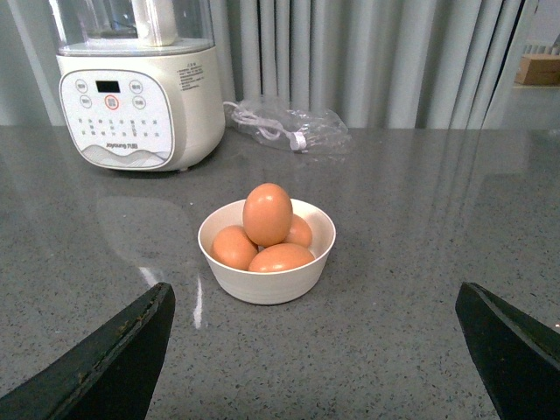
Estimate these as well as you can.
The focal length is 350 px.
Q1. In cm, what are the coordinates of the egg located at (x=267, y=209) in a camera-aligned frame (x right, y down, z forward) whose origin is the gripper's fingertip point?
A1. (-1.8, -2.6, 17.8)

